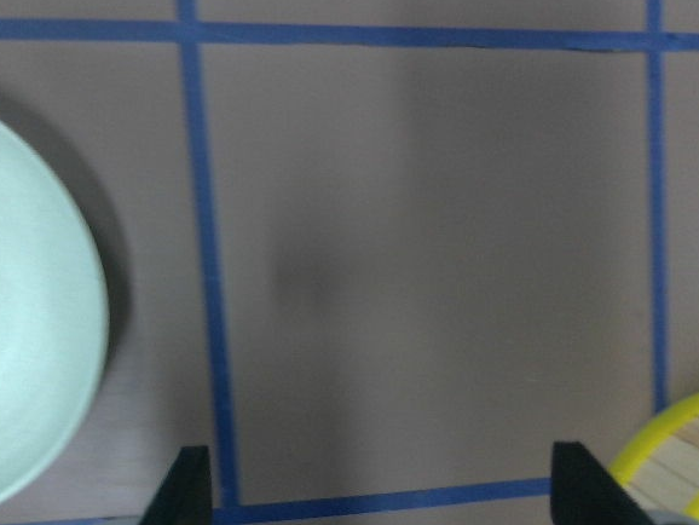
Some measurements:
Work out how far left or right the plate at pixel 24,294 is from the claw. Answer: 6.3 in to the left, more or less.
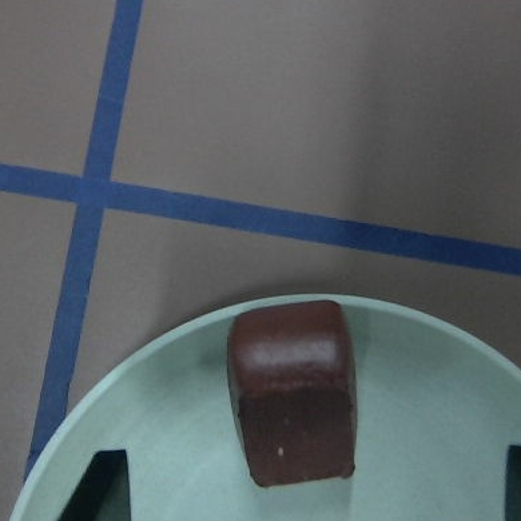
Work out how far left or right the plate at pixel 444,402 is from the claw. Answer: 1.9 in to the right, more or less.
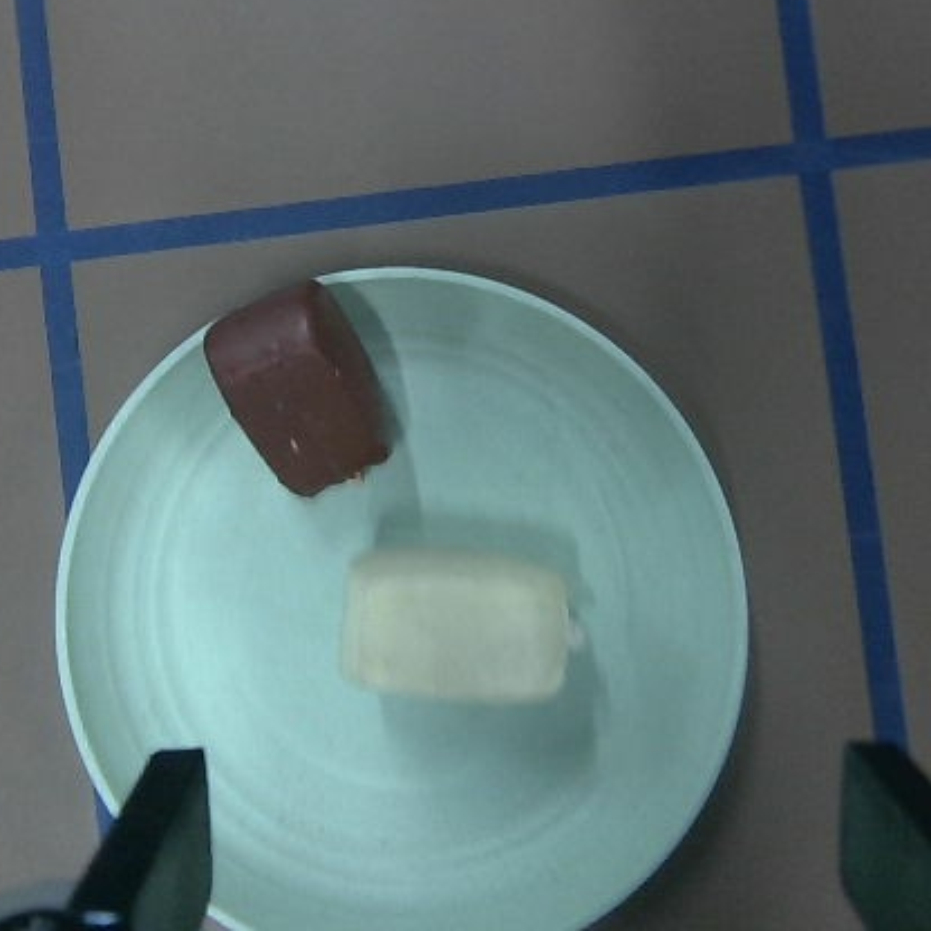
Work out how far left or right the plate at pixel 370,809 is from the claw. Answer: 1.4 in to the left, more or less.
